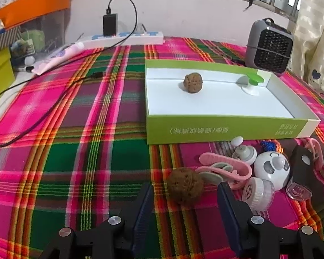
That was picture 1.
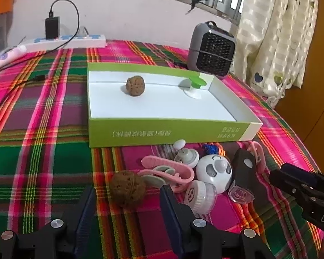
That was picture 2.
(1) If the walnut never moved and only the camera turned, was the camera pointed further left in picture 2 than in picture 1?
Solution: No.
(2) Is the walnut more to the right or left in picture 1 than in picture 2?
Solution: Right.
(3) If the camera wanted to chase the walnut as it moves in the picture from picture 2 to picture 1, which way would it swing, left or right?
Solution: Right.
